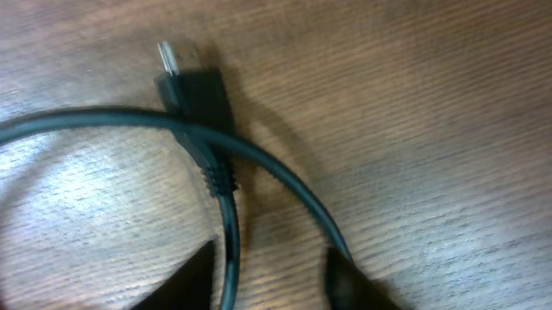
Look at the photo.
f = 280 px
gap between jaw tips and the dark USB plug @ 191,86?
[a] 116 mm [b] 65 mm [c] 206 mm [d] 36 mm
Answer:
b
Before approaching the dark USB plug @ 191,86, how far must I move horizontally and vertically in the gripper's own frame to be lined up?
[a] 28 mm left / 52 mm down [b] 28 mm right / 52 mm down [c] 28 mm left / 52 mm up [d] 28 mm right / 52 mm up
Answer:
c
